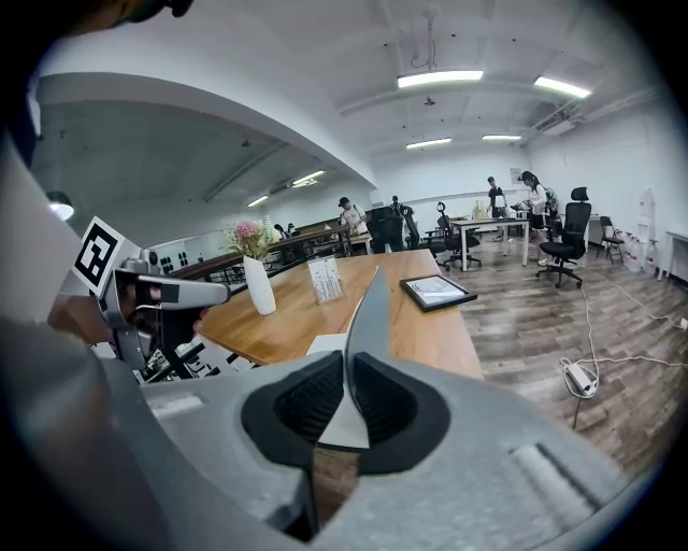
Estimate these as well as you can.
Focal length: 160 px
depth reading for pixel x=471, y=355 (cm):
21.1
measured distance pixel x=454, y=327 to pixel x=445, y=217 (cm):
285.8
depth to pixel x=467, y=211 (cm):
433.9
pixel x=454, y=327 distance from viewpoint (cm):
28.7
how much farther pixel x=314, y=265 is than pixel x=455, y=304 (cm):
17.6
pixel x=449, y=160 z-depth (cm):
406.7
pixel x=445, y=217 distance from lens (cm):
249.9
